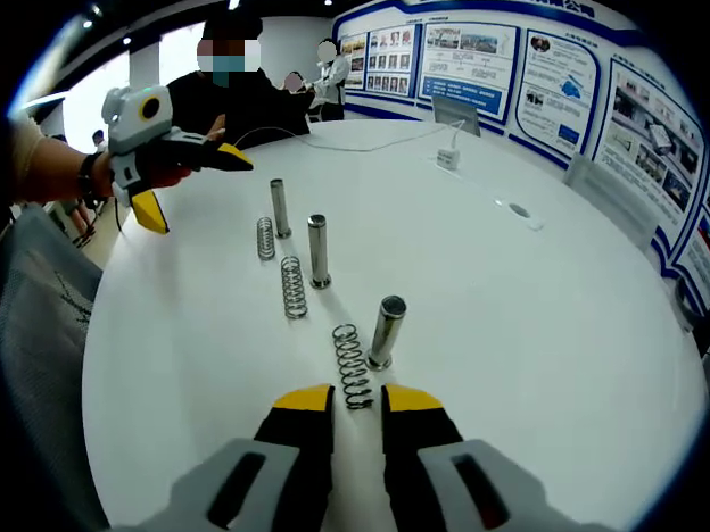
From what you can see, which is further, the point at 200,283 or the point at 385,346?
the point at 200,283

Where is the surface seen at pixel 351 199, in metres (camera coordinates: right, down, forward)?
(-0.005, -0.083, 0.290)

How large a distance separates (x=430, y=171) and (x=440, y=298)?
29.8cm

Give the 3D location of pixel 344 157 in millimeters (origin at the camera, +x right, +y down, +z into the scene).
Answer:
(-21, -203, 416)

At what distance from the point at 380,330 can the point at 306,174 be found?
0.308m

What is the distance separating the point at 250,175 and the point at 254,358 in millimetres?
318

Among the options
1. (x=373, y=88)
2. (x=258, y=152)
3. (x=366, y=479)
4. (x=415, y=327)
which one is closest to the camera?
(x=366, y=479)

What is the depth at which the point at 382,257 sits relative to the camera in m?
0.213

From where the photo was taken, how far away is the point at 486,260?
21.9 centimetres

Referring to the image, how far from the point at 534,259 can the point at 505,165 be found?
0.464 m

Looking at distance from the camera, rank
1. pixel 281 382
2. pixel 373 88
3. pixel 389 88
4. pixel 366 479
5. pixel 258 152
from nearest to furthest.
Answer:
pixel 366 479 < pixel 281 382 < pixel 258 152 < pixel 389 88 < pixel 373 88

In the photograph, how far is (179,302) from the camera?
0.161 metres

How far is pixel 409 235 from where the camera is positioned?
0.787 feet

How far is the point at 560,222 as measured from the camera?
12.69 inches

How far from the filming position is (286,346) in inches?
5.73

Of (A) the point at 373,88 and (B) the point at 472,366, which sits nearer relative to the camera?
(B) the point at 472,366

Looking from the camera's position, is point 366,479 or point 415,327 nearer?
point 366,479

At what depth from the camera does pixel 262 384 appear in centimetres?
12.4

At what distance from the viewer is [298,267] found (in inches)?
7.72

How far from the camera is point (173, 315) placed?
0.497 ft

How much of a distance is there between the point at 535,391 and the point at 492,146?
92.2cm

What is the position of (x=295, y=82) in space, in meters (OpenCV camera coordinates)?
(-0.861, -2.639, 2.624)

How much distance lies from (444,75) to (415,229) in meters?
2.663
